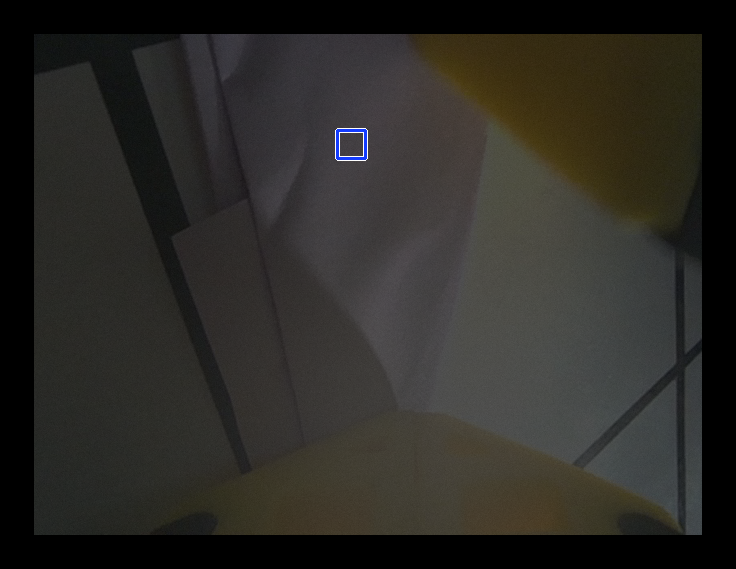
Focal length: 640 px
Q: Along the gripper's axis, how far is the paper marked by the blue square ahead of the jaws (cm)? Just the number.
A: 0.5
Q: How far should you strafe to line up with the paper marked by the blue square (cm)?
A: left by 0.7
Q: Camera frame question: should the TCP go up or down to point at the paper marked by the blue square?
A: up
